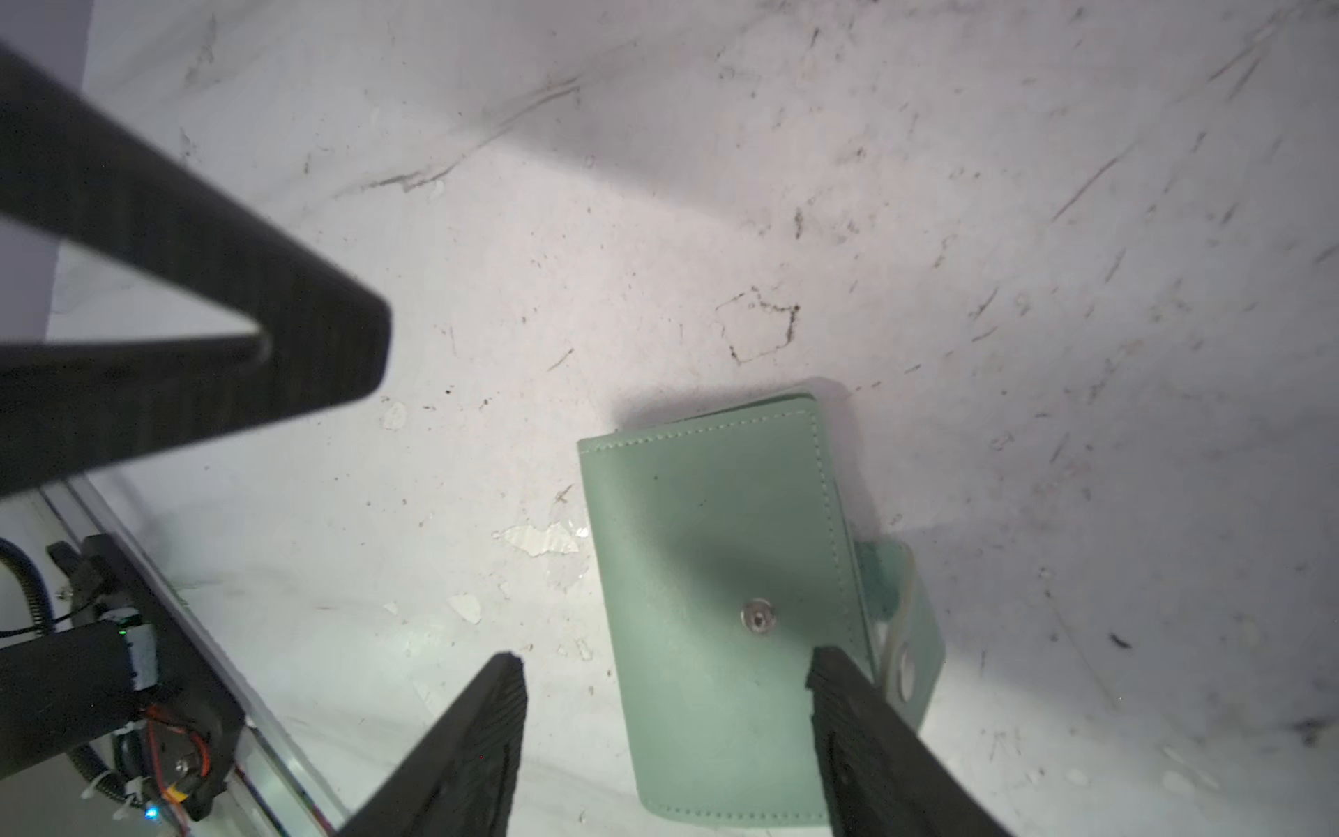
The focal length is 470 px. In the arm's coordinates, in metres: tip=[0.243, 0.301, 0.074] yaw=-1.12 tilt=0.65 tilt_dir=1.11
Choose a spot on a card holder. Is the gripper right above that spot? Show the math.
Card holder: at (710, 552)
Going straight down, the gripper lands at: (715, 620)
Offset right in the image: about -0.001 m
Offset up in the image: about 0.017 m
Image right, in the arm's axes = (cos(yaw), sin(yaw)) = (cos(-1.12), sin(-1.12)) = (0.436, -0.900)
Image up, in the arm's axes = (-sin(yaw), cos(yaw)) = (0.900, 0.436)
Move = offset right * image right + offset up * image up = -0.001 * (0.436, -0.900) + 0.017 * (0.900, 0.436) = (0.015, 0.008) m
Goal = tip + move = (0.243, 0.301) + (0.015, 0.008) = (0.258, 0.309) m
Length of the move = sqrt(0.015^2 + 0.008^2) = 0.017 m
Lined up (within 0.02 m)? 0.017 < 0.02, so yes
